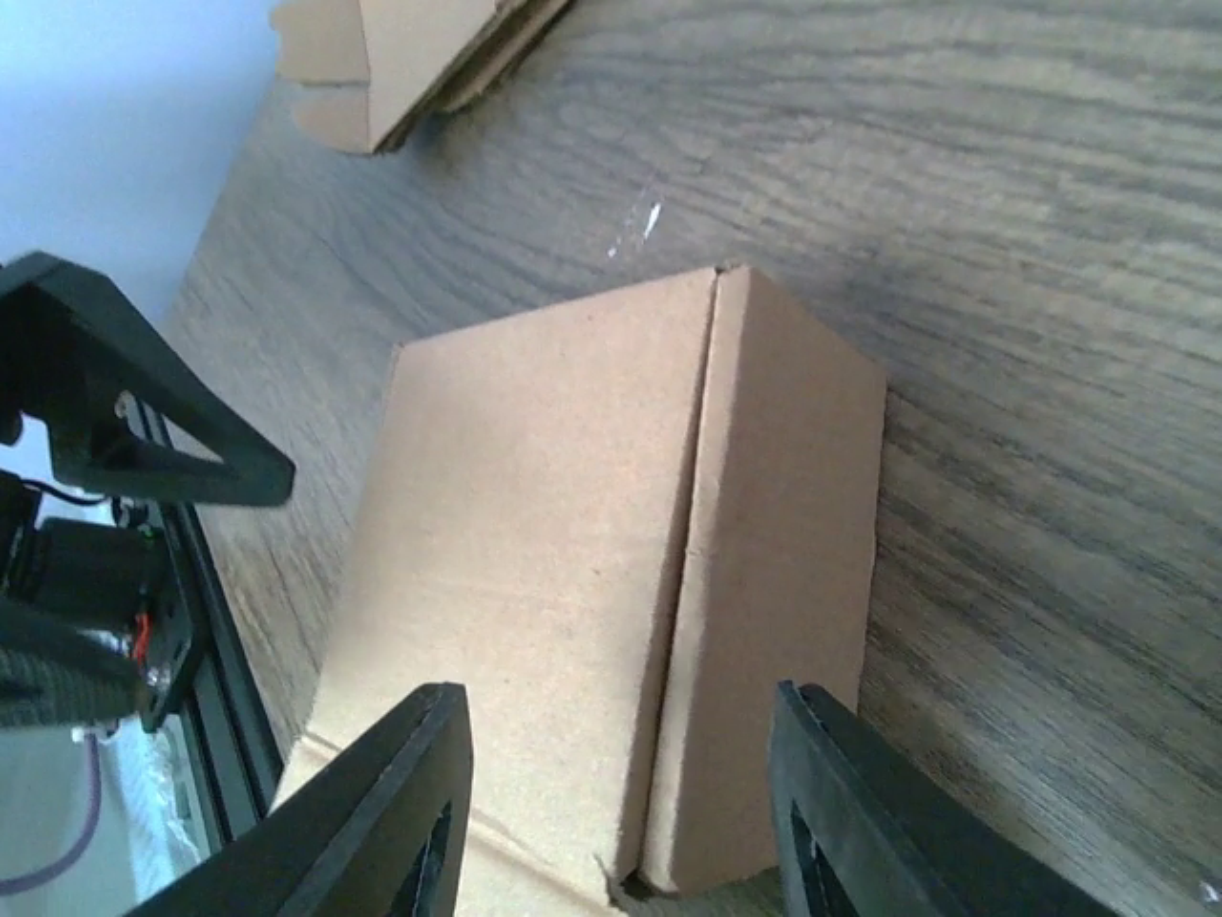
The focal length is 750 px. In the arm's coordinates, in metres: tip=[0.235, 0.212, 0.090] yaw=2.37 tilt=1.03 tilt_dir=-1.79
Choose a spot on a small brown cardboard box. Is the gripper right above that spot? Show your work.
Small brown cardboard box: pixel (617, 516)
Where the gripper would land: (722, 732)
Offset right in the picture: about -0.014 m
Offset up in the picture: about 0.036 m
Picture right, in the arm's axes = (cos(yaw), sin(yaw)) = (cos(2.37), sin(2.37)) = (-0.717, 0.697)
Picture up, in the arm's axes = (-sin(yaw), cos(yaw)) = (-0.697, -0.717)
Move = offset right * picture right + offset up * picture up = -0.014 * (-0.717, 0.697) + 0.036 * (-0.697, -0.717) = (-0.015, -0.036) m
Goal = tip + move = (0.235, 0.212) + (-0.015, -0.036) = (0.220, 0.176) m
Length of the move = sqrt((-0.015)^2 + (-0.036)^2) = 0.039 m
Lined up (within 0.02 m)? 0.039 >= 0.02, so no
